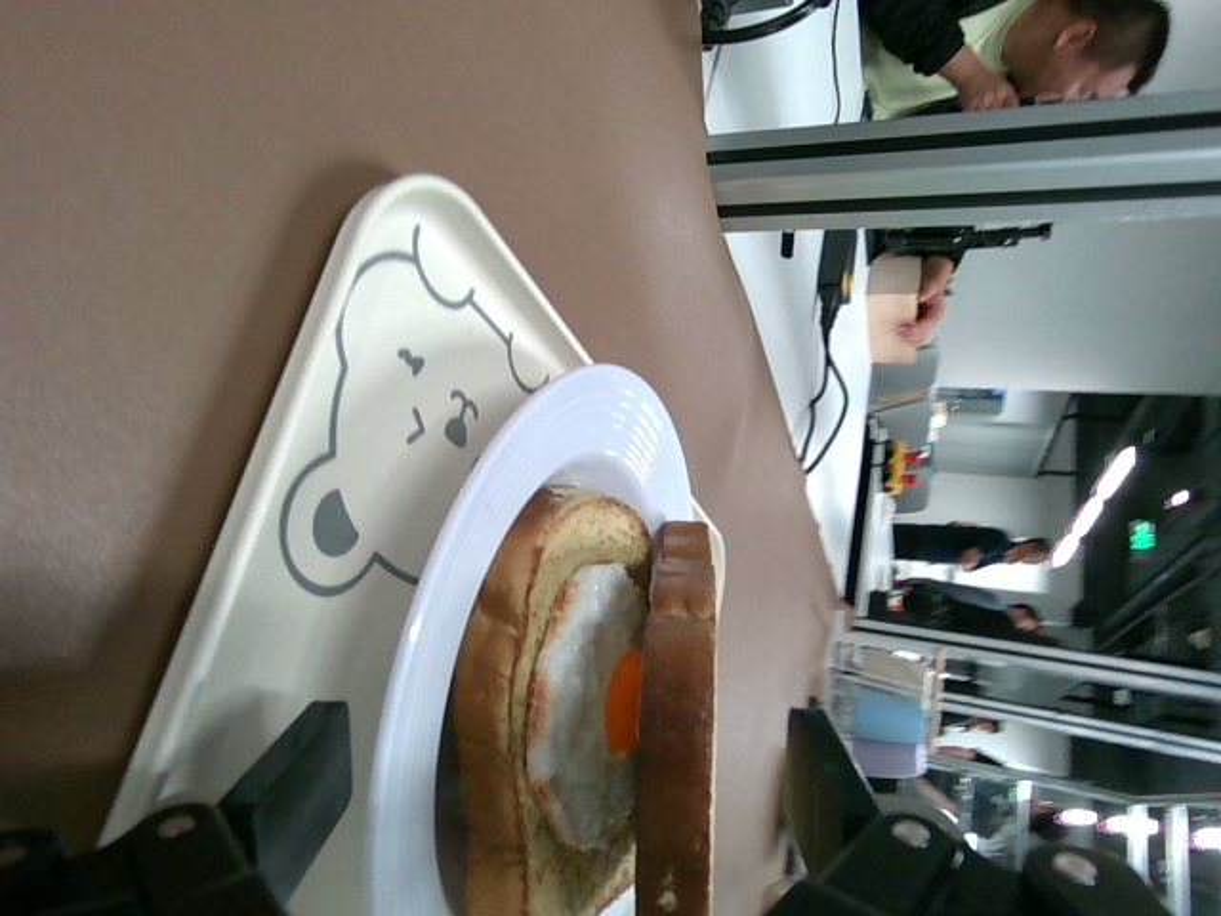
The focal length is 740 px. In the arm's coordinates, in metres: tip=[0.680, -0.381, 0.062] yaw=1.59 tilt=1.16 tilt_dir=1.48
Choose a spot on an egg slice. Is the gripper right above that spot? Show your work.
Egg slice: pixel (573, 735)
Going straight down, the gripper lands at: (440, 715)
Error right in the picture ~ 0.043 m
Error up in the picture ~ -0.026 m
Picture right, in the arm's axes = (cos(yaw), sin(yaw)) = (cos(1.59), sin(1.59)) = (-0.019, 1.000)
Picture up, in the arm's axes = (-sin(yaw), cos(yaw)) = (-1.000, -0.019)
Move = error right * picture right + error up * picture up = 0.043 * (-0.019, 1.000) + (-0.026) * (-1.000, -0.019) = (0.025, 0.043) m
New position = tip + move = (0.680, -0.381) + (0.025, 0.043) = (0.705, -0.338) m
Length of the move = sqrt(0.025**2 + 0.043**2) = 0.050 m
Lined up (within 0.02 m)? 0.050 >= 0.02, so no
